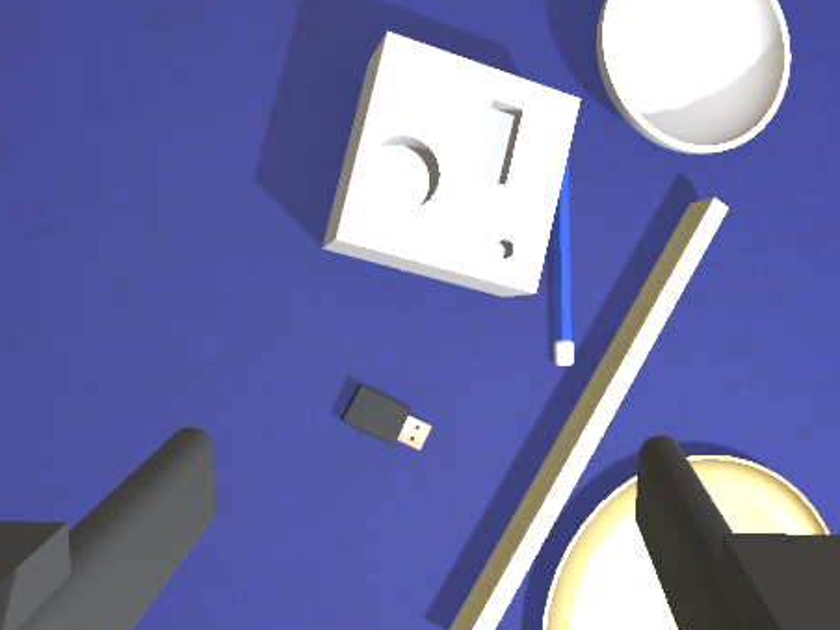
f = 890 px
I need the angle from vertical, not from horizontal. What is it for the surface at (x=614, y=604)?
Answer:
90°
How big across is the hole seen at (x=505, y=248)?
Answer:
0.3 in
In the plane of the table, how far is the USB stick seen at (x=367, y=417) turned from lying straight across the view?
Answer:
27°
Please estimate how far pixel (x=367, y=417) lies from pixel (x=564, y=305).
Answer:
4.1 in
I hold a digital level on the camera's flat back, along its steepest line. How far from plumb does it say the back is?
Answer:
77°
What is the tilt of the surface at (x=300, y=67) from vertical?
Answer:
90°
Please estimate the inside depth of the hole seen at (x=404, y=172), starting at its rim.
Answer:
0.7 in
